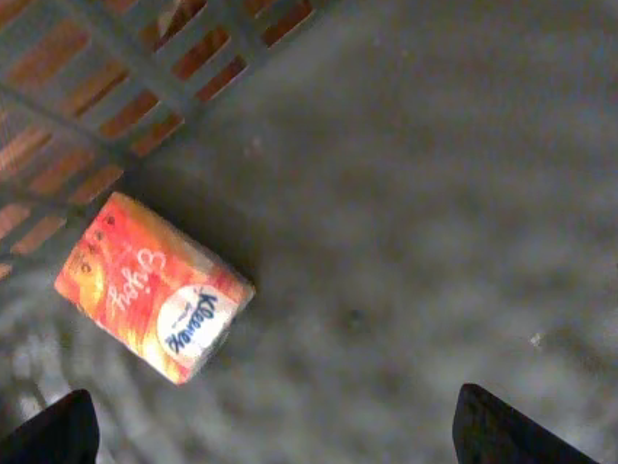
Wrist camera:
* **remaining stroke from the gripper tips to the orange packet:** 4 in
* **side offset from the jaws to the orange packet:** 2 in to the left
